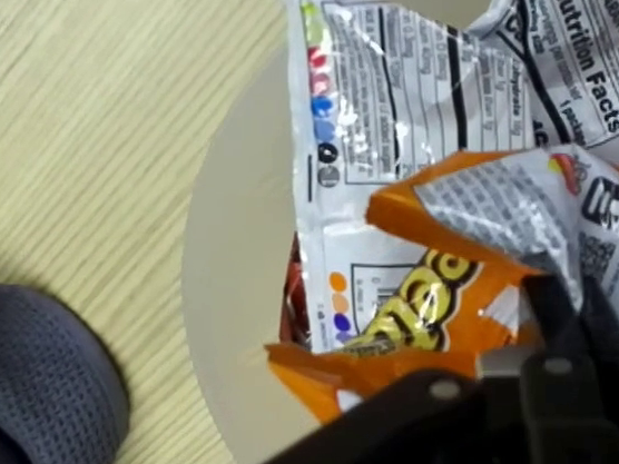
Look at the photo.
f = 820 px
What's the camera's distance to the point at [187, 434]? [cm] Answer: 37.5 cm
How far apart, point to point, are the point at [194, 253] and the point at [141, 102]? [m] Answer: 0.102 m
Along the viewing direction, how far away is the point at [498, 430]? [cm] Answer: 11.7 cm
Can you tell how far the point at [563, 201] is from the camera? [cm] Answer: 16.1 cm
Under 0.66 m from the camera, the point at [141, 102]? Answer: yes
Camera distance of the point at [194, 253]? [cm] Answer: 27.3 cm
